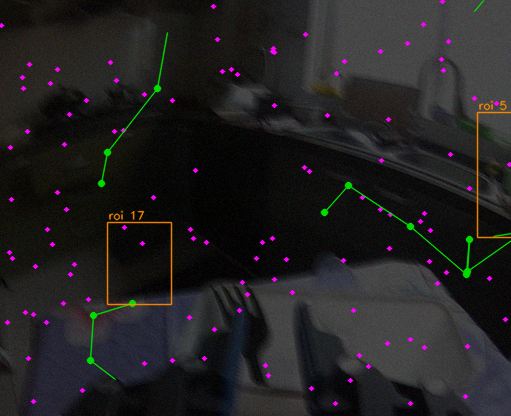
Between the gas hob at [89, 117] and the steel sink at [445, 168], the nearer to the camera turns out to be the steel sink.
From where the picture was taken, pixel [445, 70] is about 0.99 meters away.
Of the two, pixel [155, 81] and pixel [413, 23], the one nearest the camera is pixel [413, 23].
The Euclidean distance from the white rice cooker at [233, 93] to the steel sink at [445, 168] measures 1.06 meters.
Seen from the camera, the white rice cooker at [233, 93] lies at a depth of 1.37 meters.
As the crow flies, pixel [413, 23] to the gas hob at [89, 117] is 1.92 meters.
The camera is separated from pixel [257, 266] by 1.35 meters.
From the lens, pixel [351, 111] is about 1.26 meters away.
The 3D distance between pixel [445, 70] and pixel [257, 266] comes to 1.35 meters.
